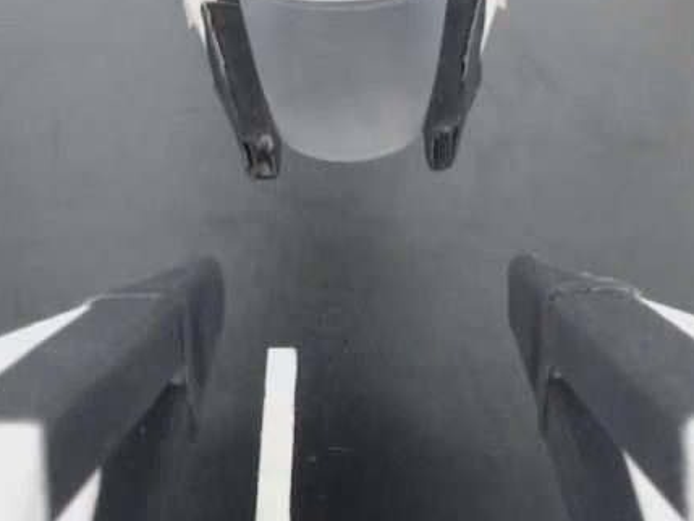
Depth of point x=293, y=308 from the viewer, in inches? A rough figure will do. about 13 in
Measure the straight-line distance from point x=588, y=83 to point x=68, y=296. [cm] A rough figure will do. about 21 cm
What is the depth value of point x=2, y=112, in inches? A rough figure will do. about 15 in
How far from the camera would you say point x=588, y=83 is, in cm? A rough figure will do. about 40 cm
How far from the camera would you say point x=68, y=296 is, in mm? about 330 mm
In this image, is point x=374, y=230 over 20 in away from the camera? no
